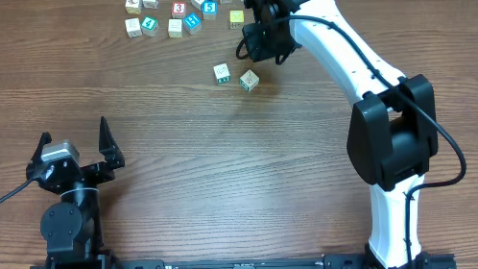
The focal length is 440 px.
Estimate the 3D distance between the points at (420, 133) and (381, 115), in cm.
6.7
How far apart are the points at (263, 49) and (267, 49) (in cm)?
0.7
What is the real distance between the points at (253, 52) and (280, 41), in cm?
6.2
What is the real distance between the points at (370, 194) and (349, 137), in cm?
12.0
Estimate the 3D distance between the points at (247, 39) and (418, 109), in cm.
36.4
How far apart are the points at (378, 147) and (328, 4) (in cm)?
21.2
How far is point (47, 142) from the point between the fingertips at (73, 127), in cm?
5.1
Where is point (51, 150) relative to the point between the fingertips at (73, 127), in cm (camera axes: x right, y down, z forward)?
-3.9, 4.0, 0.1
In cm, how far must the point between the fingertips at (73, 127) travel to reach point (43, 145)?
5.6
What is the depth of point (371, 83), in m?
0.515
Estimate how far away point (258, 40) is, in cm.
80.0
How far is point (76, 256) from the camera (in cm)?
61.2
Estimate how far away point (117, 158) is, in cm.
71.3
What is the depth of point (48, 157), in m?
0.750
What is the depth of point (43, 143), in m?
0.733
